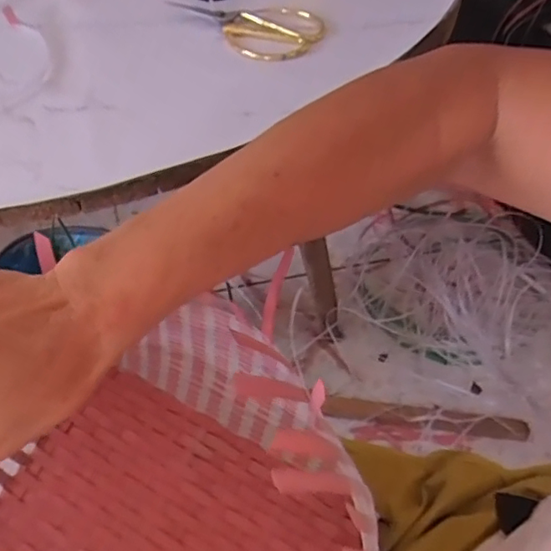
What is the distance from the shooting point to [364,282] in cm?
107.9

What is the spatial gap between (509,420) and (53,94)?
2.680 feet

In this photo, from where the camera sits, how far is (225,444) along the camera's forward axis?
0.454 m

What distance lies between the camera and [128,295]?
0.726 ft

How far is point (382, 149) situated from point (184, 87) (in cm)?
30.3

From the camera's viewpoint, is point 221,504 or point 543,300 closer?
point 221,504

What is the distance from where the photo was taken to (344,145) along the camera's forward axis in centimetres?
25.8

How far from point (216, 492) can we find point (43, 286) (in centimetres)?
27.1

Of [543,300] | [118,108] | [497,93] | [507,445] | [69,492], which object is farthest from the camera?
[543,300]

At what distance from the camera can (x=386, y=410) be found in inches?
36.90

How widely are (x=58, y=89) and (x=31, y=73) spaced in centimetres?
4.5

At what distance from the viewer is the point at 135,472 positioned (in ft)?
1.430

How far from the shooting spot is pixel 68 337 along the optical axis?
209mm

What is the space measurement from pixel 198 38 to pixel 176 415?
1.239 feet

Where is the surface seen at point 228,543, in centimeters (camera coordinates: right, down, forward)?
(-3.5, 19.6, 41.8)

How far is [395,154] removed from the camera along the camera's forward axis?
264 mm

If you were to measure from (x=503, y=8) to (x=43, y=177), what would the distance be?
3.344 feet

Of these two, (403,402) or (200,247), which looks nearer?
(200,247)

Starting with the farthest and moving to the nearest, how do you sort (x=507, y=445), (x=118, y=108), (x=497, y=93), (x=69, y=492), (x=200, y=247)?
(x=507, y=445) > (x=118, y=108) > (x=69, y=492) > (x=497, y=93) > (x=200, y=247)

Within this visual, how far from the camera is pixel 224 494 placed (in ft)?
1.424

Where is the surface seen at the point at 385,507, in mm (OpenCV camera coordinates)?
(80, 173, 434)

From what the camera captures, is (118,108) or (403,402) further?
(403,402)

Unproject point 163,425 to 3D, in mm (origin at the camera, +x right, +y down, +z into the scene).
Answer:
(-93, 123, 459)
